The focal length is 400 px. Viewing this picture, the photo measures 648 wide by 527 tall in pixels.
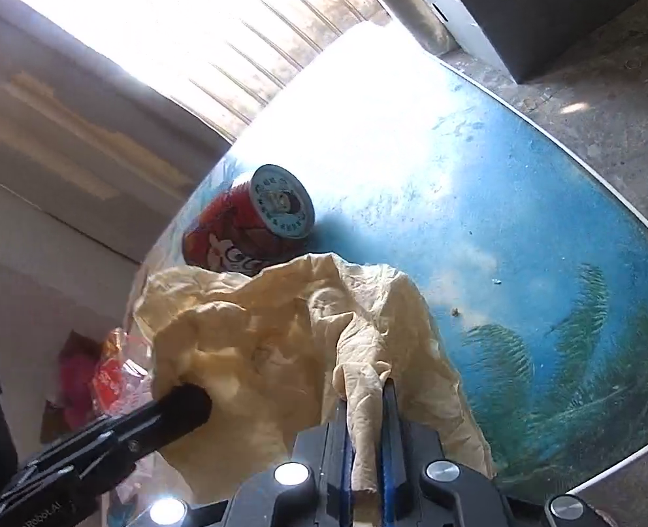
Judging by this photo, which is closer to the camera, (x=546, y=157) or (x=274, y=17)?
(x=546, y=157)

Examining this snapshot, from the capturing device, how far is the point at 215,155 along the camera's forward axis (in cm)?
119.2

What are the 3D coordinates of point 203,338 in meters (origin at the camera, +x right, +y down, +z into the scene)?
(-0.049, 0.030, 0.157)

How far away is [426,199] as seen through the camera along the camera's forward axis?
8.21 inches

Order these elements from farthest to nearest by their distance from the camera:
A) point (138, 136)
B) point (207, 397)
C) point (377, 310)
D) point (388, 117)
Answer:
point (138, 136)
point (388, 117)
point (207, 397)
point (377, 310)

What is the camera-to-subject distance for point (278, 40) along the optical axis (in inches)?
78.16

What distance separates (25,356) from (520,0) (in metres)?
2.029

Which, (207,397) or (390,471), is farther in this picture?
(207,397)

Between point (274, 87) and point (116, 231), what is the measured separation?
51.88 inches

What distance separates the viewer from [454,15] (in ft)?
2.899

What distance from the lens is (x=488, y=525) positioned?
0.056 m

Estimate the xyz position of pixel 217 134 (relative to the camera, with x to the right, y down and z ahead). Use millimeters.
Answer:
(-309, -371, 1085)

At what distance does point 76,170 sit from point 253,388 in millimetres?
1384

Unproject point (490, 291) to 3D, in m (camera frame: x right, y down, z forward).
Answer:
(0.068, 0.011, 0.154)

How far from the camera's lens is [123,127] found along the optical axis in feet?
3.602

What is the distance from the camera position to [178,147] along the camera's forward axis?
3.824 ft

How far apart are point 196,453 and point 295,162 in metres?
0.271

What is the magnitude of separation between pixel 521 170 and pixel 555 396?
10.6 cm

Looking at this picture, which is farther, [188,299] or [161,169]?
[161,169]

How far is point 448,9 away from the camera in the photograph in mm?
882

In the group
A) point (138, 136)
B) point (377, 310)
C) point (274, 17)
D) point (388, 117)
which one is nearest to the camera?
point (377, 310)

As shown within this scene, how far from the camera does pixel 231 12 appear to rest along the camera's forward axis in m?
1.820

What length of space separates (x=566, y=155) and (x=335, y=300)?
12.4 centimetres
